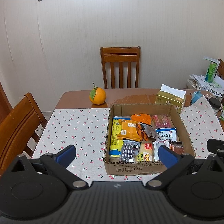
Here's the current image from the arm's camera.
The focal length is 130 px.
### need distance the pale panelled wall at (153, 34) to the wooden chair at (120, 66)
I need it in m. Number only.
0.47

### Of the point at (62, 196) and the wooden chair at (120, 66), which has the smaller depth?
point at (62, 196)

### Please report the distance between the lens and the point at (37, 90). I need it in m. Number only.
1.48

### 2 metres — is the pale panelled wall at (153, 34) closer than that to the camera? True or false?
True

### Who's farther from the camera here, the point at (128, 59) or the point at (124, 84)?
point at (124, 84)

### what depth is the point at (34, 211) at
I need it in m. Number only.
0.03

### In this picture, how far from the camera is the point at (143, 73)? I need it in m. Number only.
1.32

### How far is it from the point at (37, 90) over to the point at (34, 211)? I need it in m. Number only.
1.76

